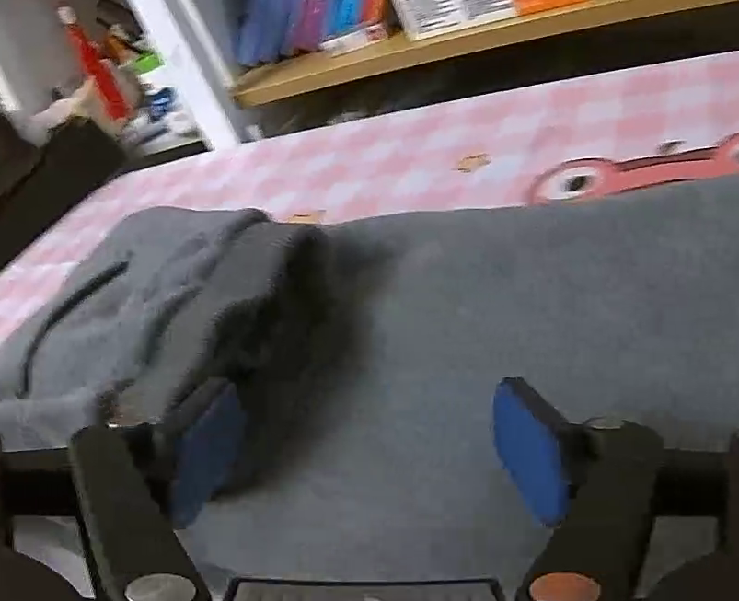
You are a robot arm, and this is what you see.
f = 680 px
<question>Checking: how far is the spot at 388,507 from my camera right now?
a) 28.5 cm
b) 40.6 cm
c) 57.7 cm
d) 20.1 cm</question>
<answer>d) 20.1 cm</answer>
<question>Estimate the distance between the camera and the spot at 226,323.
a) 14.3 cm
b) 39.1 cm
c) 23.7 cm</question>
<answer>c) 23.7 cm</answer>
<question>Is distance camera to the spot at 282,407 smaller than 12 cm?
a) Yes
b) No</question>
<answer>b) No</answer>
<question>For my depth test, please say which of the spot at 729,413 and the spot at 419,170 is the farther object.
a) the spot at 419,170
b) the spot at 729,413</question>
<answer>a) the spot at 419,170</answer>
